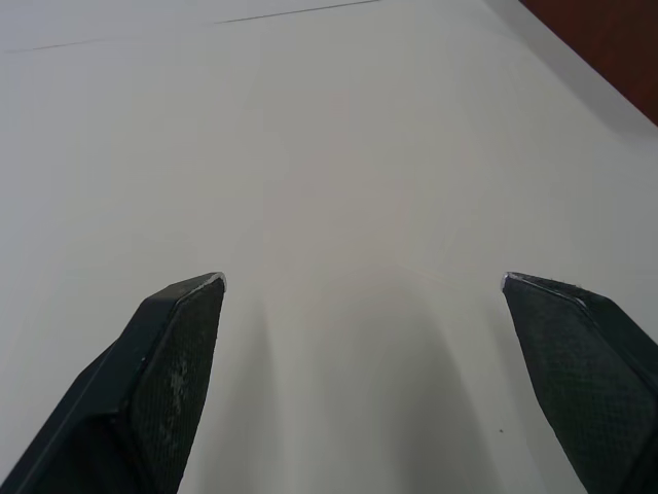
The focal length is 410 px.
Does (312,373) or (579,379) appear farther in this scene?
(312,373)

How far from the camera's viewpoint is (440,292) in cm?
13.6

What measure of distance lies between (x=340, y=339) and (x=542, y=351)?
2.48 inches

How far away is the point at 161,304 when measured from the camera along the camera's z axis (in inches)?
2.85

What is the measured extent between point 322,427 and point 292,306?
41 mm

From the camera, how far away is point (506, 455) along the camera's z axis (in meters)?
0.104

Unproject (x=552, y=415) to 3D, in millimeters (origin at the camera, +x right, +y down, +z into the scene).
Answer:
(44, 34, 79)

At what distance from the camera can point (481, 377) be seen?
0.387 feet

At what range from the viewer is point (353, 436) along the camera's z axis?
112 mm

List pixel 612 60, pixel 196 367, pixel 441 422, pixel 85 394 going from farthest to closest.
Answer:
pixel 612 60 → pixel 441 422 → pixel 196 367 → pixel 85 394

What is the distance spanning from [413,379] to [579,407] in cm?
5.4

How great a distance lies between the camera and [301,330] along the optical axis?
13.3 centimetres

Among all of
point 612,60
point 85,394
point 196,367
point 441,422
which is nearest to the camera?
point 85,394

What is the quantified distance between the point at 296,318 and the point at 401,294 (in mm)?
36

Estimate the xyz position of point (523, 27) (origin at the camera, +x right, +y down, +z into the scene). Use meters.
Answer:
(0.118, -0.132, 0.243)

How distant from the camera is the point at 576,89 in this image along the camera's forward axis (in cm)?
20.5

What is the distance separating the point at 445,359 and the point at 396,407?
2.1cm

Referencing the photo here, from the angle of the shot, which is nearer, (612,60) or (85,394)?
(85,394)

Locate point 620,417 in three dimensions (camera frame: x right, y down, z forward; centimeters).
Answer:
(4.4, 2.6, 6.1)

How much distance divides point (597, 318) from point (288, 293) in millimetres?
95

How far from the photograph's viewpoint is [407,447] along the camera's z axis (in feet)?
0.358

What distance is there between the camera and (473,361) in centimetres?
12.1

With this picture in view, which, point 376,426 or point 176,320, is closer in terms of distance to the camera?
point 176,320
